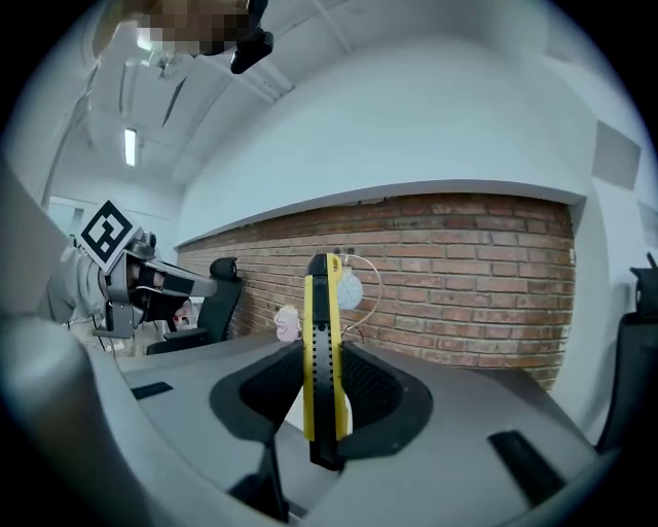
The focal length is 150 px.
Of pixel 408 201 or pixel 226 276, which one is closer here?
pixel 408 201

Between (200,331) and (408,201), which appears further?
(200,331)

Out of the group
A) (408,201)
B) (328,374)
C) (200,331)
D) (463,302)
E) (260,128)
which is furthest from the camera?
(260,128)

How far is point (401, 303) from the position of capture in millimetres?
580

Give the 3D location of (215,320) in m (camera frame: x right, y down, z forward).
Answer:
(-0.778, 0.389, 0.932)

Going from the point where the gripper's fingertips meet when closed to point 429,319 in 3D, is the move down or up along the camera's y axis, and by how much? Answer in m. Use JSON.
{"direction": "down", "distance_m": 0.156}

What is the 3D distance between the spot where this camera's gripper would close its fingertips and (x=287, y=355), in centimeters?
2.7

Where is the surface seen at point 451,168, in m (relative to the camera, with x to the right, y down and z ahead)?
(0.435, -0.335, 0.393)

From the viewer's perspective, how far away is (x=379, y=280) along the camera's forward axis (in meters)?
0.62

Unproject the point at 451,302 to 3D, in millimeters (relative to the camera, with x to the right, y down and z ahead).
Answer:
(477, 137, 481)

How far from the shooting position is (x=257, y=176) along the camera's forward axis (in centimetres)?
97.4

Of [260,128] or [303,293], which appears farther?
[260,128]

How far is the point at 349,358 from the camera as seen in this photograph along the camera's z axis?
9.2 centimetres

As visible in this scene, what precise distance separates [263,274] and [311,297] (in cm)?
100.2

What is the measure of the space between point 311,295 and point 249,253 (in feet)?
3.92

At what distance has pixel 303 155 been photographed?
751 mm

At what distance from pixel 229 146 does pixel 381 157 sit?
203.6 centimetres

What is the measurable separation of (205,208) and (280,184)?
1469 millimetres

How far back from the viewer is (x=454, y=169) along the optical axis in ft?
1.27

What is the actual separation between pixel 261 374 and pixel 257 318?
1.11m

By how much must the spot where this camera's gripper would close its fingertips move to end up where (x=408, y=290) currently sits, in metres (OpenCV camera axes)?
(0.339, 0.047, 0.463)

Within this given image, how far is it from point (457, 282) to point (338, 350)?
61.4 cm

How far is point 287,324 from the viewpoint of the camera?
2.109ft

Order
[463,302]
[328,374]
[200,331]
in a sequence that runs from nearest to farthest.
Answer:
1. [328,374]
2. [463,302]
3. [200,331]

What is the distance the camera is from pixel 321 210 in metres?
0.82

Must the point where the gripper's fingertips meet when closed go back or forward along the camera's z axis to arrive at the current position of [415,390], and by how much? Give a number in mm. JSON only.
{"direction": "back", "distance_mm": 62}

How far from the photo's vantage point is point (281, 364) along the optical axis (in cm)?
7.6
